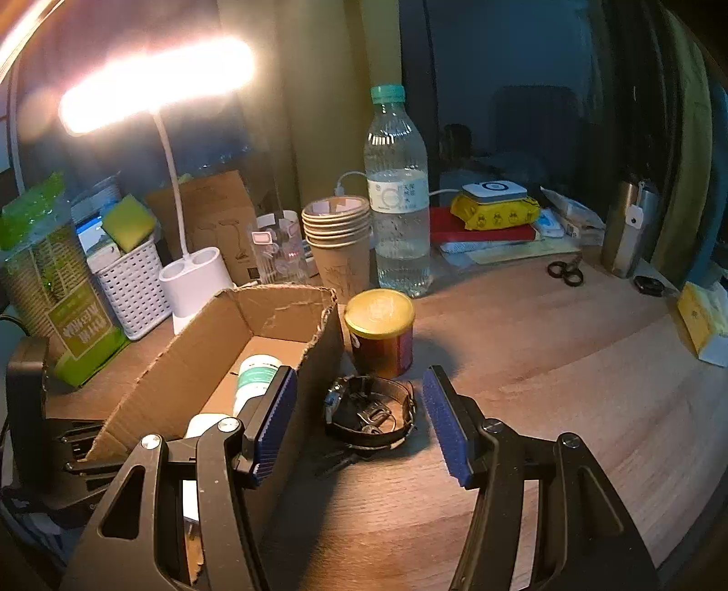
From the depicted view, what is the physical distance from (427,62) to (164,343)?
63.9 centimetres

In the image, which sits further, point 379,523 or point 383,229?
point 383,229

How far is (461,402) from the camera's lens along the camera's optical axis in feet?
0.298

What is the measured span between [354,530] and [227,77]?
531 millimetres

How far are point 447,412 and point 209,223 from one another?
1.209 feet

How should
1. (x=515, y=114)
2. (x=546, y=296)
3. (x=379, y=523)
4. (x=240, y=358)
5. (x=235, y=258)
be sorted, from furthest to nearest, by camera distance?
(x=515, y=114)
(x=235, y=258)
(x=546, y=296)
(x=240, y=358)
(x=379, y=523)

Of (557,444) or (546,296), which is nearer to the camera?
(557,444)

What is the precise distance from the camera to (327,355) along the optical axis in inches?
8.45

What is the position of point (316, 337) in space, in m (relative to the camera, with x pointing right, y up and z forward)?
(-0.030, -0.028, 0.193)

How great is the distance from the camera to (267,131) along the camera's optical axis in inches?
14.34

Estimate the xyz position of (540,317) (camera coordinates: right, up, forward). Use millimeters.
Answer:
(207, -23, 273)

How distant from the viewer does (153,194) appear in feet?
0.926

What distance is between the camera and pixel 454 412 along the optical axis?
0.086 meters

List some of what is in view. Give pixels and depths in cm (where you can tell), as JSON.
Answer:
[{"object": "black wristwatch", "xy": [371, 412], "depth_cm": 21.3}, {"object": "box", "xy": [182, 364], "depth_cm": 20.7}, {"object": "gold lid", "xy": [380, 332], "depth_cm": 20.4}, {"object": "yellow tissue pack", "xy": [703, 321]}]

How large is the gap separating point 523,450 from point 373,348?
157 millimetres

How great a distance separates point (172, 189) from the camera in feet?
0.836

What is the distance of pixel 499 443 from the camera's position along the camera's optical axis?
0.222 feet

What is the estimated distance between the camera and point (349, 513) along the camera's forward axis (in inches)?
5.79
